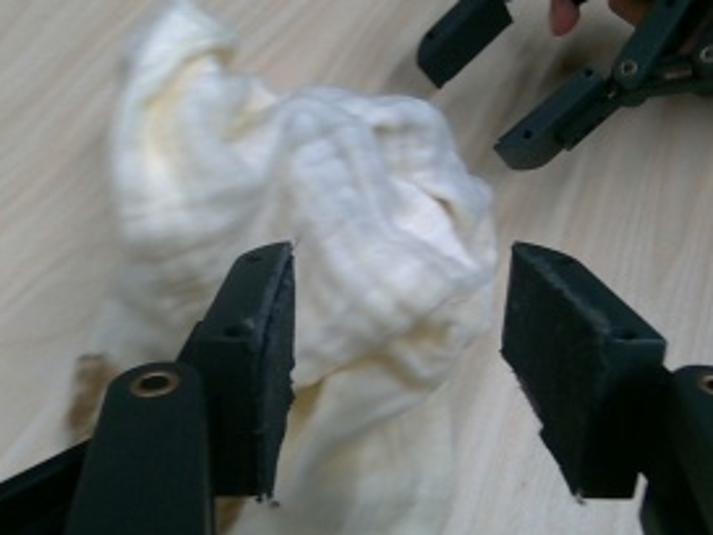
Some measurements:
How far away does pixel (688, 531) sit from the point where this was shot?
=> The camera is 2.5 inches from pixel (688, 531).
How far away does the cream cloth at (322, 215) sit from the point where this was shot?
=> The camera is 5.5 inches from the cream cloth at (322, 215).
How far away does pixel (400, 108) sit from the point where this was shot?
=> The camera is 6.6 inches from pixel (400, 108).
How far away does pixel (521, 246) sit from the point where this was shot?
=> The camera is 3.9 inches from pixel (521, 246).
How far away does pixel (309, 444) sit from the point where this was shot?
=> The camera is 5.3 inches from pixel (309, 444).
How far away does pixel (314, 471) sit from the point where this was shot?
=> The camera is 5.4 inches from pixel (314, 471).
